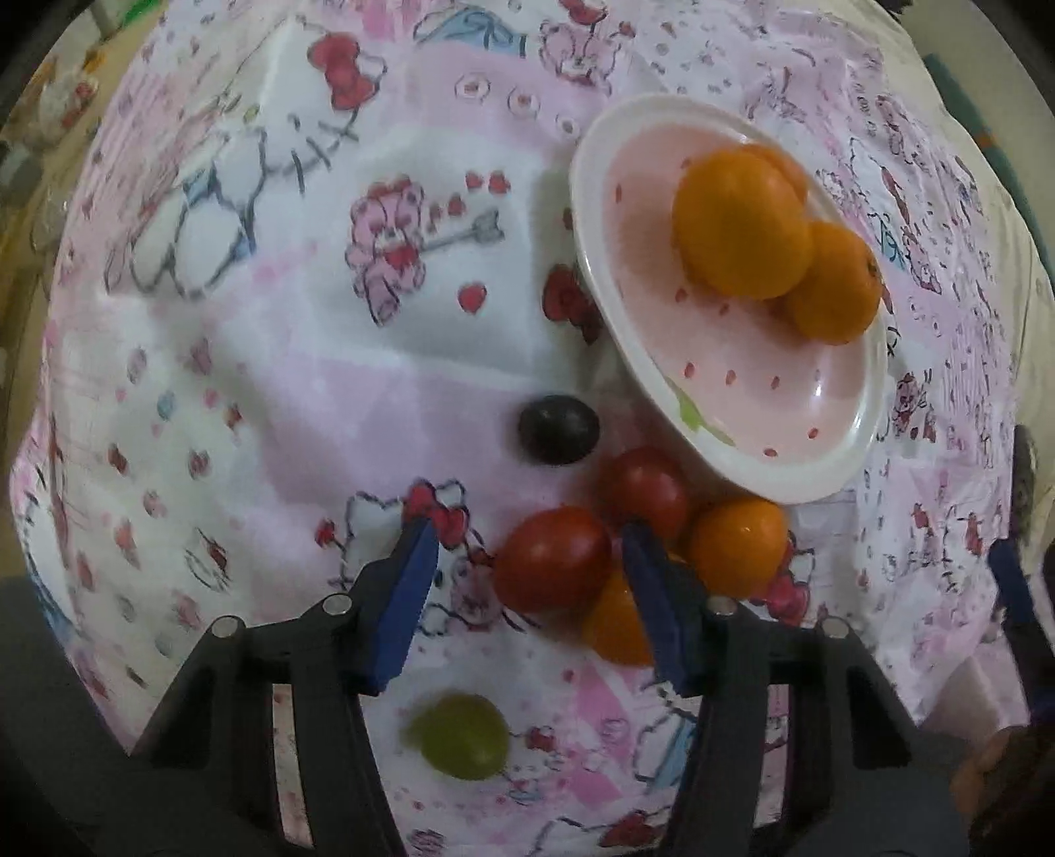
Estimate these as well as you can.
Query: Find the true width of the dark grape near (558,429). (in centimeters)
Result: 2.7
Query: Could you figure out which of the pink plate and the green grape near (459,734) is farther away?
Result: pink plate
